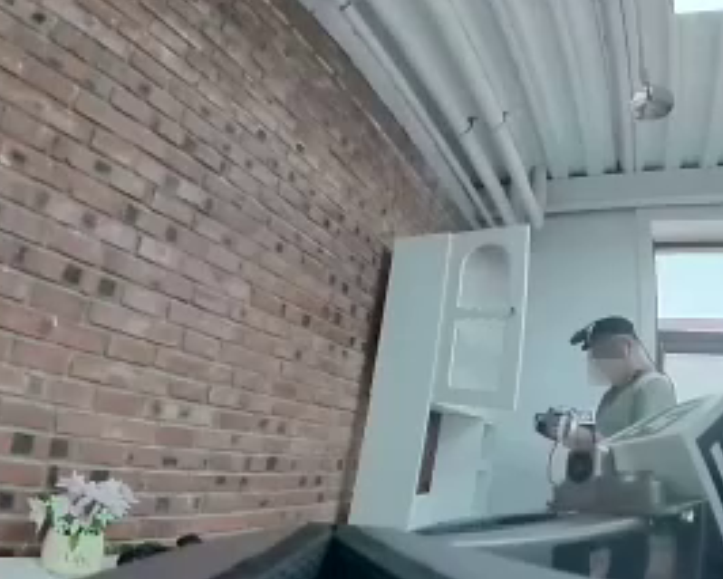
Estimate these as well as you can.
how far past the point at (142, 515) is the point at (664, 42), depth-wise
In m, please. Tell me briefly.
Around 0.76m deeper.

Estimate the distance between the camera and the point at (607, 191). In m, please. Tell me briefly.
2.52m or so.

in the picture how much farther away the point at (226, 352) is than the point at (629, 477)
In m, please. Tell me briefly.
About 0.88m.

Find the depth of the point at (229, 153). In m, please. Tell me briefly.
Close to 1.09m.

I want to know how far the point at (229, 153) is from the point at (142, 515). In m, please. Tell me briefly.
~0.97m

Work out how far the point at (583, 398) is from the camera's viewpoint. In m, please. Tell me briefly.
Depth: 2.27m.

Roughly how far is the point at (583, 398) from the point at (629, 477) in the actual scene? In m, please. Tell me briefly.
About 2.47m, straight-line.

